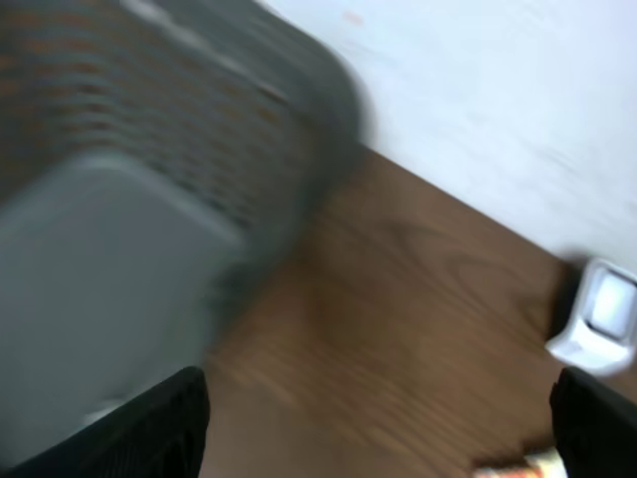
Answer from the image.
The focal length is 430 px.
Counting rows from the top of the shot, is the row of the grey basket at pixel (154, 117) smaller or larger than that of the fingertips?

Smaller

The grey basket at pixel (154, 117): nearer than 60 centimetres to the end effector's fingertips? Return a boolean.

True

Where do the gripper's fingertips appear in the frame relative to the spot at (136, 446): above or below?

Above

